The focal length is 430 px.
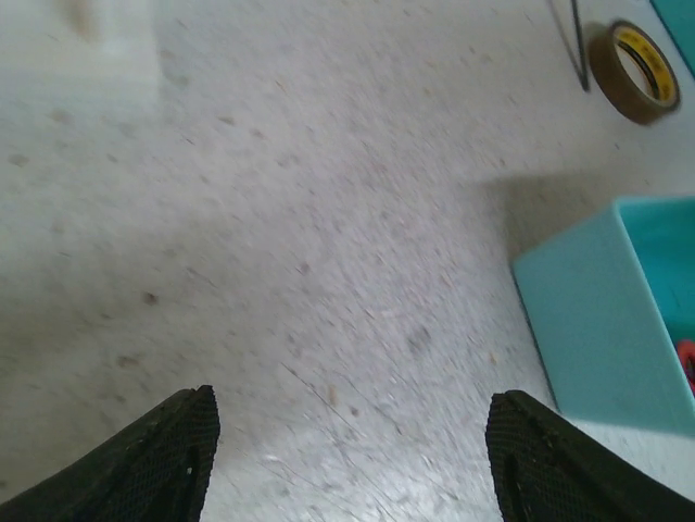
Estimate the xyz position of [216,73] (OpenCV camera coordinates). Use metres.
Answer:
(-0.066, -0.093, 0.202)

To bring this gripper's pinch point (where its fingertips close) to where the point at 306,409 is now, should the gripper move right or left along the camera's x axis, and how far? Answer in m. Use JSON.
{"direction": "left", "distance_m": 0.020}

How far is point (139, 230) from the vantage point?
6.52 inches

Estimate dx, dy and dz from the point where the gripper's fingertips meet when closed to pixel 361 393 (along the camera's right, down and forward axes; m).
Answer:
(0.002, 0.022, 0.090)

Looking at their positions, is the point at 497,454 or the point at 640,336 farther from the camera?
the point at 640,336

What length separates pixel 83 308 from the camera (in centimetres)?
14.9

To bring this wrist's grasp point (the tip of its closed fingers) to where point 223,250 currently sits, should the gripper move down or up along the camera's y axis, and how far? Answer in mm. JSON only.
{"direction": "up", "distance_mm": 40}

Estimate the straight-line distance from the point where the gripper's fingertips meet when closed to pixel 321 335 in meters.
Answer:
0.091

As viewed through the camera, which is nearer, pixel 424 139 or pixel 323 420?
pixel 323 420

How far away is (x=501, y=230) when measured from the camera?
25.5cm

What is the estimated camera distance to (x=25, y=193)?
0.152 m

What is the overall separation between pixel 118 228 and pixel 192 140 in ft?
0.169

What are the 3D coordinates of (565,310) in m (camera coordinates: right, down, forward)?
(0.109, 0.023, 0.217)

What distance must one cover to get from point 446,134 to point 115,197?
0.186 metres

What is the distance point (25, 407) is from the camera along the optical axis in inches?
5.29

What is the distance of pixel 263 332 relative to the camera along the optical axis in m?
0.175

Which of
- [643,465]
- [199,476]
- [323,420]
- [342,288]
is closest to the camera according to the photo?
[199,476]

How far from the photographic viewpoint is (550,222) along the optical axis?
0.278 meters

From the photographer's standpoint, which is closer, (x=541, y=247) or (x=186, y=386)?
(x=186, y=386)

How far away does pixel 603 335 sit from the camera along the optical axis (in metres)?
0.199

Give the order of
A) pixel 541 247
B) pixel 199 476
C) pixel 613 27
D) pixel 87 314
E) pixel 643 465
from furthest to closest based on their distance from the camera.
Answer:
pixel 613 27 → pixel 643 465 → pixel 541 247 → pixel 87 314 → pixel 199 476

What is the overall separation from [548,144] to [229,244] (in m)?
0.243

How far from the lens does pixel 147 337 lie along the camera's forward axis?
6.13 inches

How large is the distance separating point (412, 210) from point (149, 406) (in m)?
0.154

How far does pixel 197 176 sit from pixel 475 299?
15.3cm

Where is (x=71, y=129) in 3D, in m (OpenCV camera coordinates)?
(-0.112, -0.054, 0.166)

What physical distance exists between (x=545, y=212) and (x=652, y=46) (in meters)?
0.252
